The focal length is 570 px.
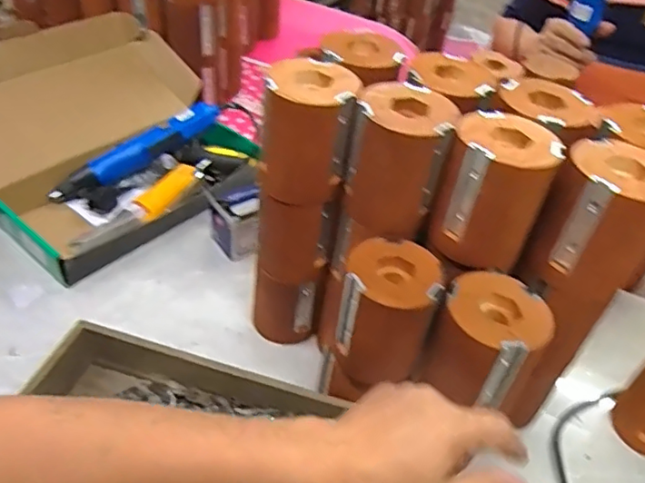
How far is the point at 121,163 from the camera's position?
786mm

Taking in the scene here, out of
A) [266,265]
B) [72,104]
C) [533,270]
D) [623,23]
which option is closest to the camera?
[533,270]

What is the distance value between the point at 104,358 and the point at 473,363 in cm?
36.3

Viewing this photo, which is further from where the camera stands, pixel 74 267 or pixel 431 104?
pixel 74 267

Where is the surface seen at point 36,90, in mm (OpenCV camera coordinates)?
(-434, -230, 869)

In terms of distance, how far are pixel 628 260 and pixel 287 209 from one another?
283 mm

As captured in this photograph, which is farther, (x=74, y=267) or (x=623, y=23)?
(x=623, y=23)

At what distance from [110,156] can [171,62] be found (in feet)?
0.905

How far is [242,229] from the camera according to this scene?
2.337 ft

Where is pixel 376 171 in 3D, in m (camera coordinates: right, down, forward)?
(0.045, -0.058, 0.472)

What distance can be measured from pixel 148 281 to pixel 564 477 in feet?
1.659

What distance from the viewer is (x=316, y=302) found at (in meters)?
0.605

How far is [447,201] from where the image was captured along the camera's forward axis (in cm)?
46.2

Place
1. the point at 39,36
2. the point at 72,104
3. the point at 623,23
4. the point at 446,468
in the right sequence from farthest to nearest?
1. the point at 623,23
2. the point at 72,104
3. the point at 39,36
4. the point at 446,468

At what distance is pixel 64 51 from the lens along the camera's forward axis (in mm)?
864

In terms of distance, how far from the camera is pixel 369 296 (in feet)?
1.417

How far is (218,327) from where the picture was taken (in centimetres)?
65.4

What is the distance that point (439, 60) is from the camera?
521mm

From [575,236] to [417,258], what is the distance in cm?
12.0

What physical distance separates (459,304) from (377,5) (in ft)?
7.975

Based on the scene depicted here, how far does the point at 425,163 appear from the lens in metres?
0.452

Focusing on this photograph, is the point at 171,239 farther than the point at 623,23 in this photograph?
No

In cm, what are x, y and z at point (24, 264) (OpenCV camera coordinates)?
(-36.2, 2.8, 69.5)
